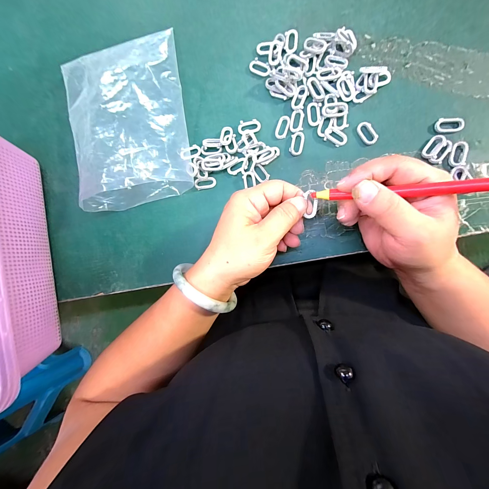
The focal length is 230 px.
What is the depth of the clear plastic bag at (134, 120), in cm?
25.1
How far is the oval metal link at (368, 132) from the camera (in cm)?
23.1
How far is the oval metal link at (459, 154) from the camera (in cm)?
21.9
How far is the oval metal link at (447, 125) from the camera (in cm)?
22.0
